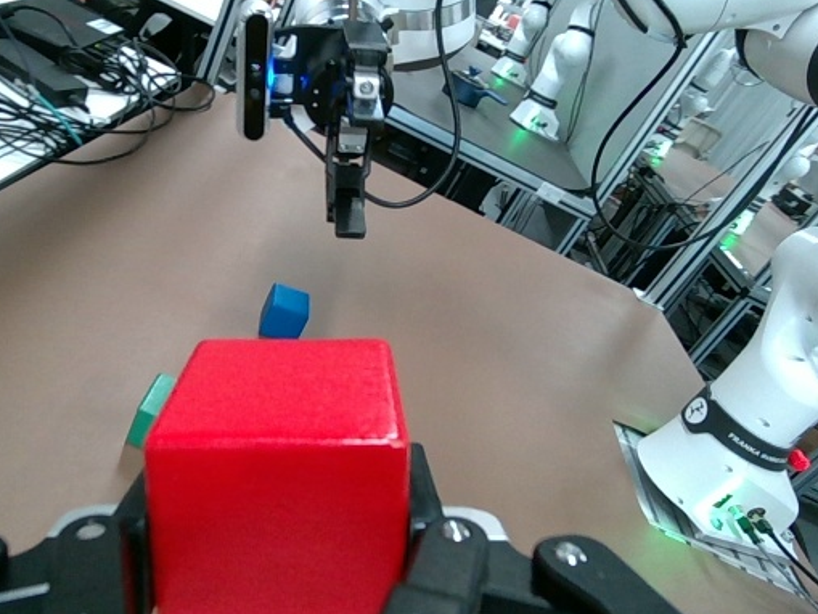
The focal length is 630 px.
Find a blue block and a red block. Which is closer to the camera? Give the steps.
Blue block: pixel (285, 309), depth: about 75.4 cm
Red block: pixel (278, 442), depth: about 11.8 cm
Depths: 11.8 < 75.4
Closer to the camera: red block
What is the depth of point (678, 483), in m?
0.828
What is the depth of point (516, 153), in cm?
230.3
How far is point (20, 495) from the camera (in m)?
0.492
